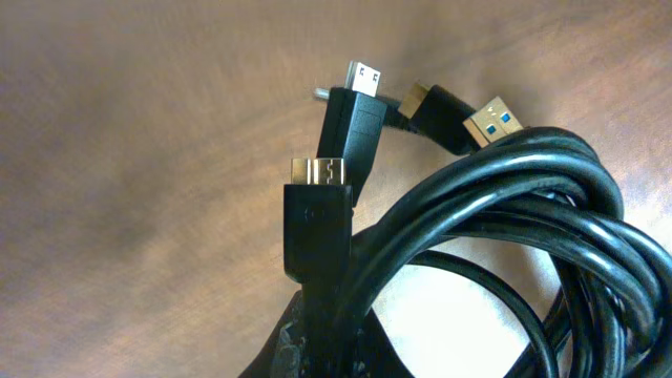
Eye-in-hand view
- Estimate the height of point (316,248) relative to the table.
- 19.9 cm.
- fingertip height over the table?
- 18.5 cm.
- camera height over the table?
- 27.9 cm.
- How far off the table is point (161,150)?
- 0.0 cm.
